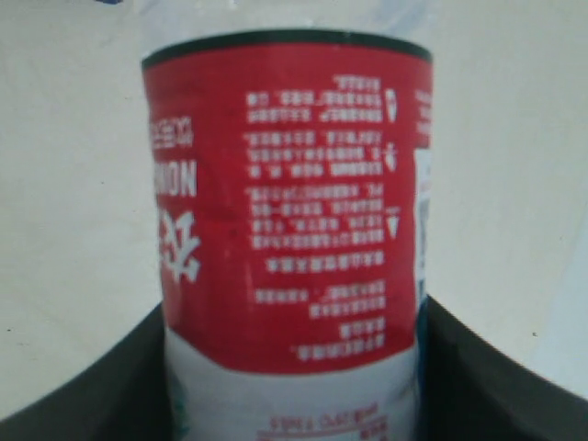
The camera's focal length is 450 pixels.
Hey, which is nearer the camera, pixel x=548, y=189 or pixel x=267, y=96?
pixel x=267, y=96
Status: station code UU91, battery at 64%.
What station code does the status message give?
UU91
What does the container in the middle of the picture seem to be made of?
Clear plastic, it seems
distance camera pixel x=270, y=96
2.8 inches
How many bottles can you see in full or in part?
One
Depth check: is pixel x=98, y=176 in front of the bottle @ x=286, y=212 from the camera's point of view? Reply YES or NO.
NO
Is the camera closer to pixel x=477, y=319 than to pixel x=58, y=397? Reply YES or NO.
NO
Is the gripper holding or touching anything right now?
It seems to be holding a bottle with a red and white label between its dark fingers.
